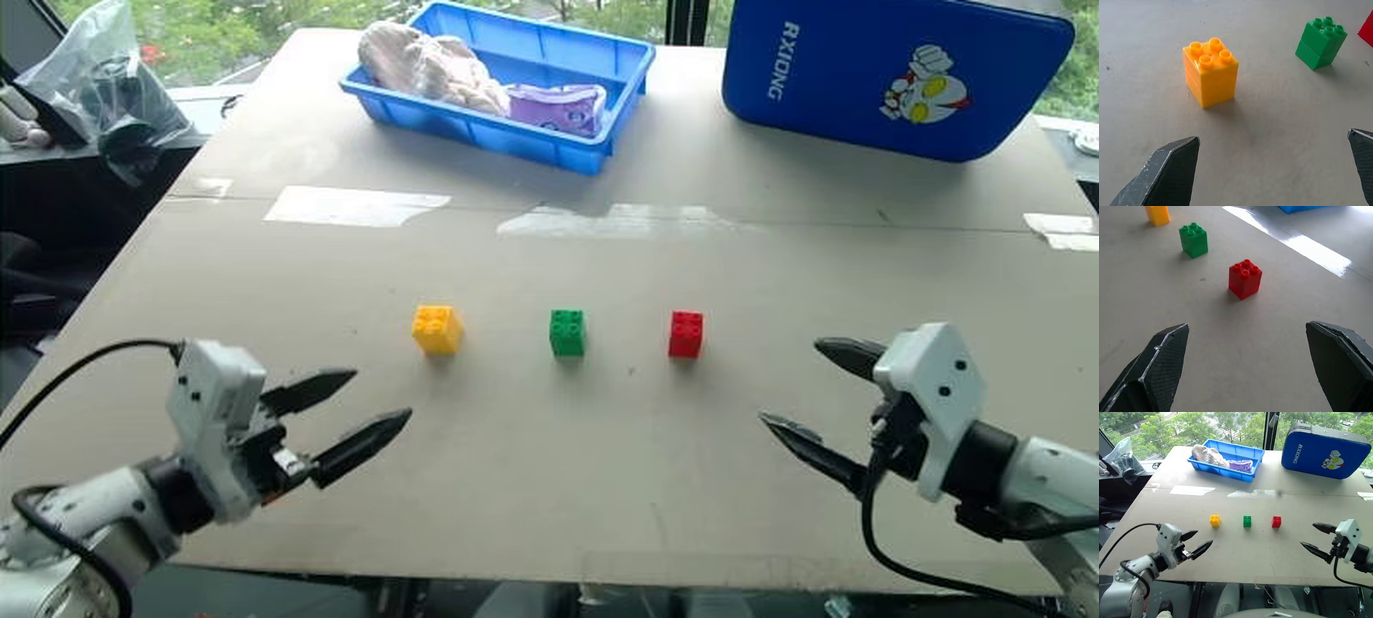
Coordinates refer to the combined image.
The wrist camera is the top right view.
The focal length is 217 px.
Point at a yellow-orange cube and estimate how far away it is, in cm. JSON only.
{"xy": [1211, 72], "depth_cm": 14.3}
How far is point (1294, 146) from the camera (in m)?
0.156
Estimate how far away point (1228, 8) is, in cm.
24.9
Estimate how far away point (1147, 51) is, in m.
0.184
